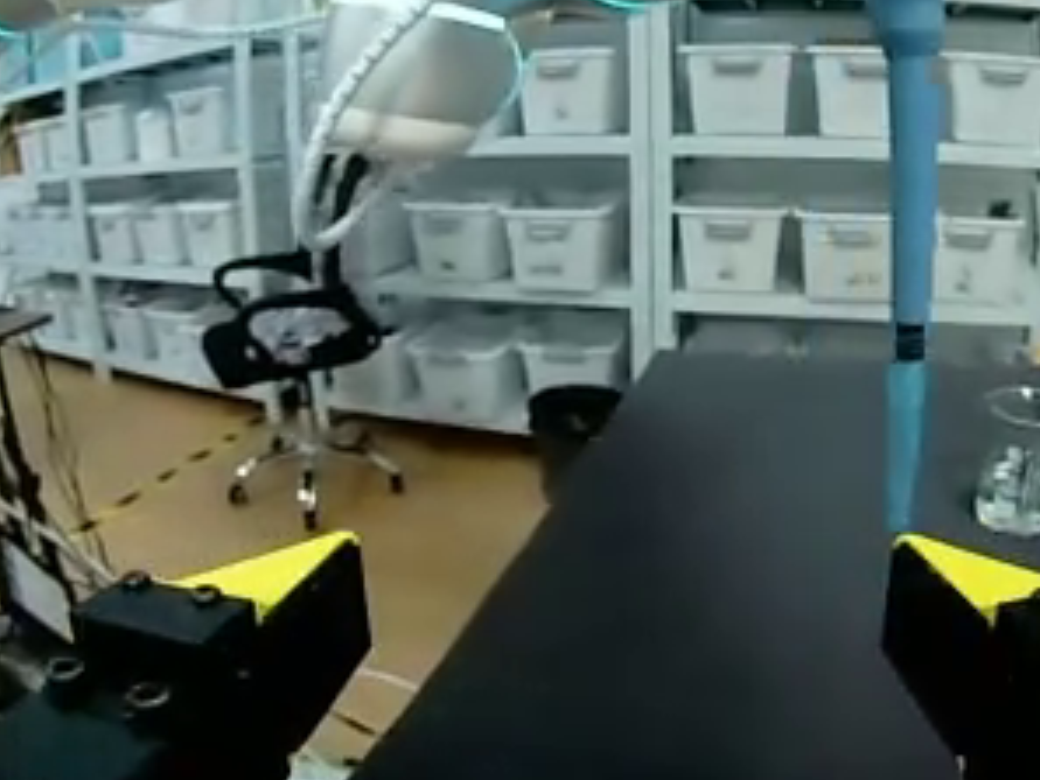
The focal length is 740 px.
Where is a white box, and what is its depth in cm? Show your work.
Position in the image: (737, 82)
Edge pixels: (691, 90), (786, 90)
Size in pixels = 786 - 691 = 95 px
Real size ≈ 24.2 cm
Distance from the camera = focal length * real size / size in pixels = 740 * 24.2 / 95 = 188.5 cm
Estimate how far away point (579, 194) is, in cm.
229.0
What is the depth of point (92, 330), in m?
2.685
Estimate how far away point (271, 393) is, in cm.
242.2
